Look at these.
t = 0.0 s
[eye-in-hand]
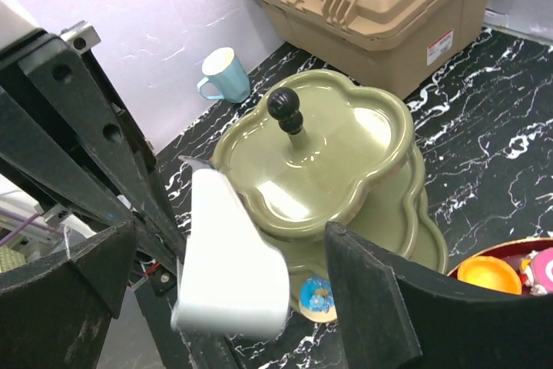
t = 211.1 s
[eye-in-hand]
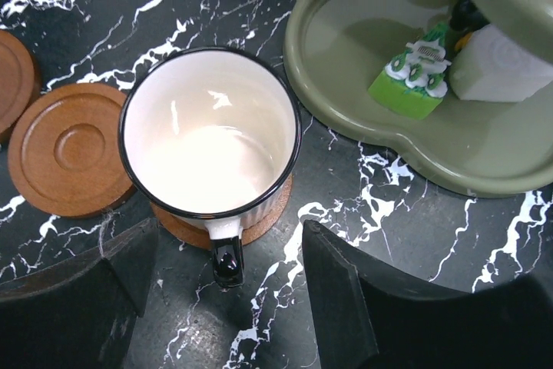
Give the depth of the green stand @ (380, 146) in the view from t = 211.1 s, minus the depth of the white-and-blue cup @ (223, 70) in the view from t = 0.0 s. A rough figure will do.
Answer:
-45 cm.
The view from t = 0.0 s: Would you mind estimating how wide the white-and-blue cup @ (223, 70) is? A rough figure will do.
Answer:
11 cm.
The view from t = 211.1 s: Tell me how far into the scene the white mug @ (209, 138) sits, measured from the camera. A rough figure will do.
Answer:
19 cm.
